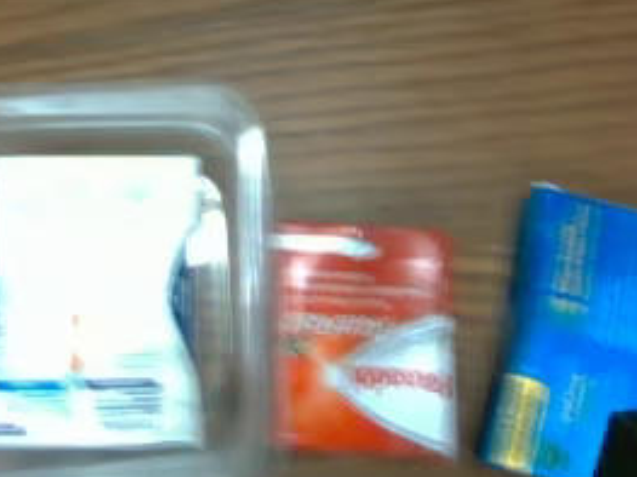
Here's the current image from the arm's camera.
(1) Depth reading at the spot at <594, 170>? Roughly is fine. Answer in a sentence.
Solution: The spot at <594, 170> is at a depth of 37 centimetres.
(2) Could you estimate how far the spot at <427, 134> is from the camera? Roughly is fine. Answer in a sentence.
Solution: Relative to the camera, the spot at <427, 134> sits at a depth of 36 centimetres.
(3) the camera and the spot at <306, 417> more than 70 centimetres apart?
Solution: No.
